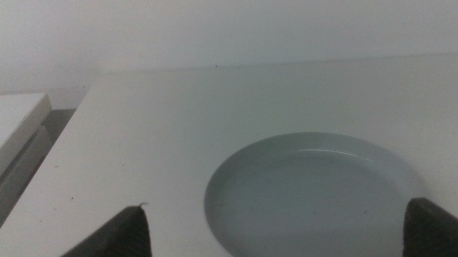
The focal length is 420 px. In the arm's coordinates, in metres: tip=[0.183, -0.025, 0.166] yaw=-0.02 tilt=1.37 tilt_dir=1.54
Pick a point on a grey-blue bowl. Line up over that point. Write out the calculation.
Grey-blue bowl: at (314, 204)
Going straight down, the gripper lands: below the picture
Error right in the picture ≈ 0.043 m
Error up in the picture ≈ 0.183 m
Picture right, in the arm's axes = (cos(yaw), sin(yaw)) = (cos(-0.02), sin(-0.02)) = (1.000, -0.020)
Picture up, in the arm's axes = (-sin(yaw), cos(yaw)) = (0.020, 1.000)
Move = error right × picture right + error up × picture up = 0.043 × (1.000, -0.020) + 0.183 × (0.020, 1.000) = (0.047, 0.182) m
Target = tip + move = (0.183, -0.025) + (0.047, 0.182) = (0.230, 0.157) m
Length of the move = √(0.047² + 0.182²) = 0.188 m
Lined up before moving (within 0.02 m)? 0.188 ≥ 0.02, so no
